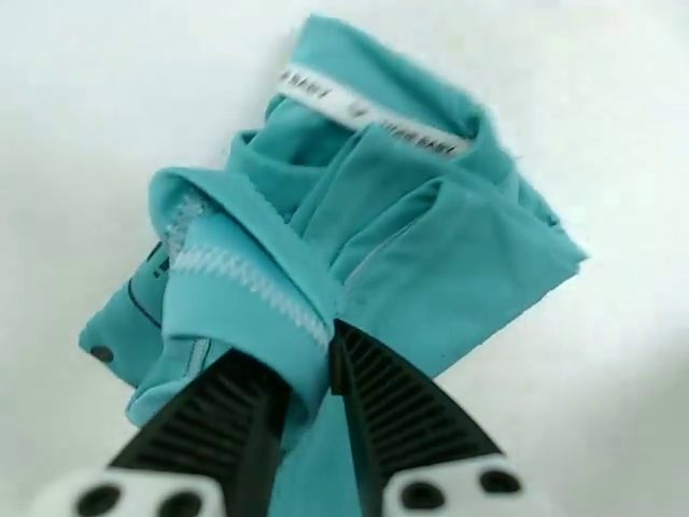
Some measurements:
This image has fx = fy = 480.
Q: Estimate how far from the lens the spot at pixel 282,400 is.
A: 10.9 cm
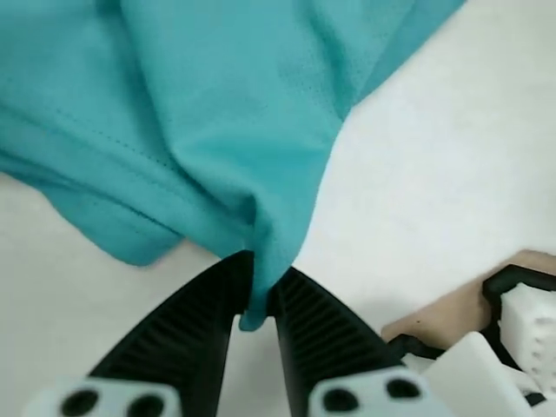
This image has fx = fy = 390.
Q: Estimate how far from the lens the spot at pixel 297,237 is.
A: 13.2 cm
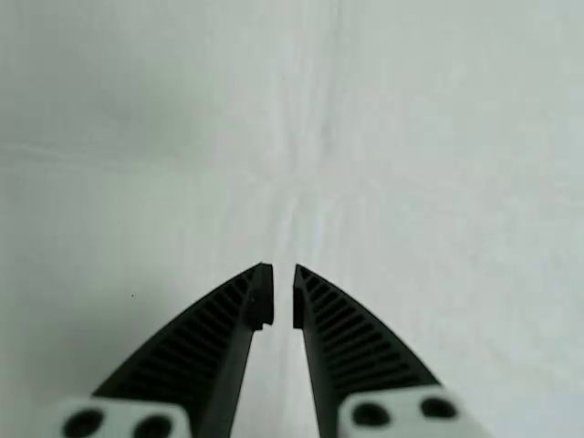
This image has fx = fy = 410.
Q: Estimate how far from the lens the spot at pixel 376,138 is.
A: 21.2 cm
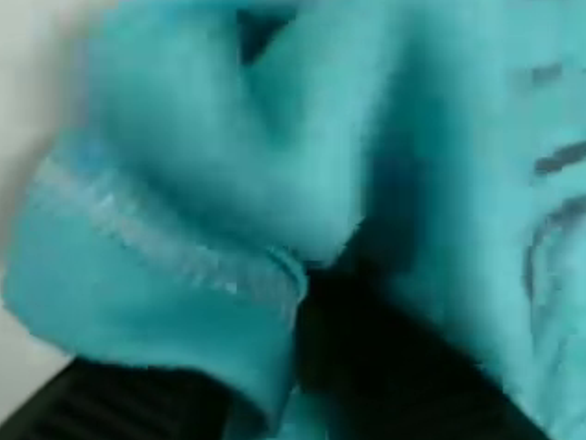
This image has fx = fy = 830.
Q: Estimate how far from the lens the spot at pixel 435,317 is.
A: 12.7 cm
